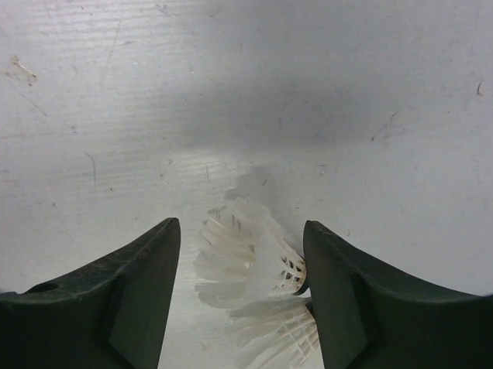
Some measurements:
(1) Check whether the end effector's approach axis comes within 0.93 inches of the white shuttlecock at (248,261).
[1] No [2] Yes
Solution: [1]
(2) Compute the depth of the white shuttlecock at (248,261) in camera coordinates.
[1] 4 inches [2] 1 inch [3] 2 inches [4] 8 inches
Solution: [4]
